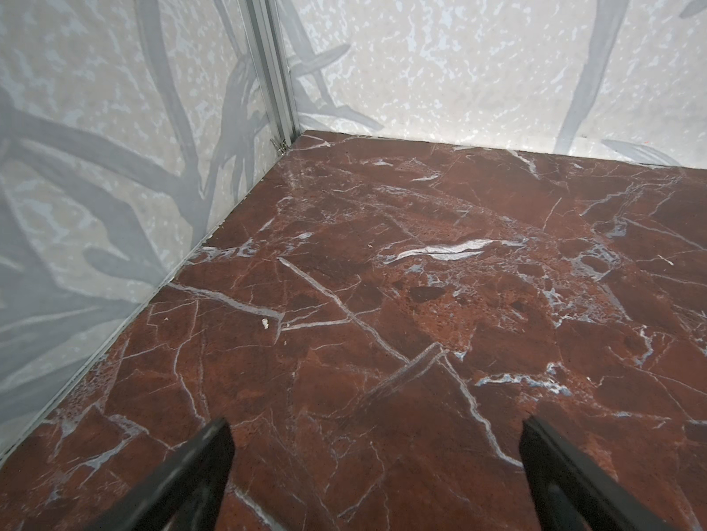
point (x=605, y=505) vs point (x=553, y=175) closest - point (x=605, y=505)
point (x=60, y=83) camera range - 229 millimeters
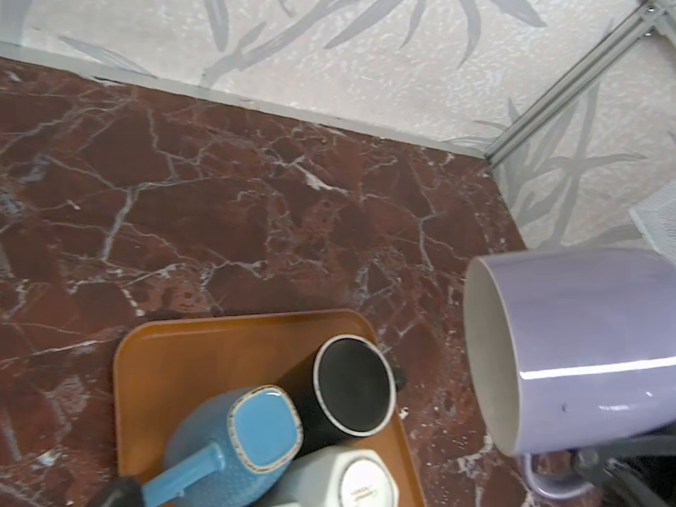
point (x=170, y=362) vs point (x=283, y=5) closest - point (x=170, y=362)
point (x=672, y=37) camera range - 698 millimeters
